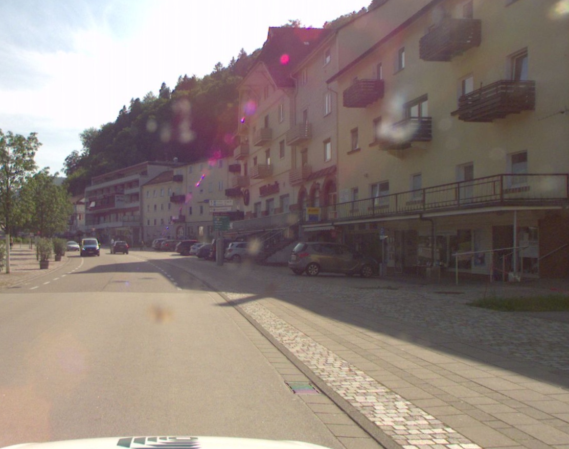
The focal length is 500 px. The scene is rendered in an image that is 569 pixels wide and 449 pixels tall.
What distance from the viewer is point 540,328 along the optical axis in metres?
9.42

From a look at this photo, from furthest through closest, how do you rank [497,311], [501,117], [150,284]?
[501,117], [150,284], [497,311]

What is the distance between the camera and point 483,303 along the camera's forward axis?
41.4 ft

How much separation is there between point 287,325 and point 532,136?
590 inches

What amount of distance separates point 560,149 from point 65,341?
1825cm

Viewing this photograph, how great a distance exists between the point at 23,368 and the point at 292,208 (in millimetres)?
38288

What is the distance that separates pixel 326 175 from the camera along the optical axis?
37121 millimetres

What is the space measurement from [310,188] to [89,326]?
32203mm

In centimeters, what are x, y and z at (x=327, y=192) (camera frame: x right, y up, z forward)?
(263, 220, 3758)

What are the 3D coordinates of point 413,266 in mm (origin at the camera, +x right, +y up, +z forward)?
(6185, -2227, 28369)

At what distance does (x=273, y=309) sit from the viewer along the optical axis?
11.9m

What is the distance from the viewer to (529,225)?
824 inches

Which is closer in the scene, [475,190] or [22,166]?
[475,190]

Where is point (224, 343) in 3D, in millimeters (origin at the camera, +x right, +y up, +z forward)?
(-993, -1876, 7865)

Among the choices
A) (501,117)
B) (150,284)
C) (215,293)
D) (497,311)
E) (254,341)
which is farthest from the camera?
(501,117)

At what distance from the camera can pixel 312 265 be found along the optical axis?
23638mm

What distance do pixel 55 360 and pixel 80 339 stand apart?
4.85ft

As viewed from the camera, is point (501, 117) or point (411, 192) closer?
point (501, 117)

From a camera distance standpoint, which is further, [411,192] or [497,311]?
[411,192]

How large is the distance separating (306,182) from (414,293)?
25953 millimetres

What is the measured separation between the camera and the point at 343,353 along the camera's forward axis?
7.56 m

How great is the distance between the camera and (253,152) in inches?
2118

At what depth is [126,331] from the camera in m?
8.38
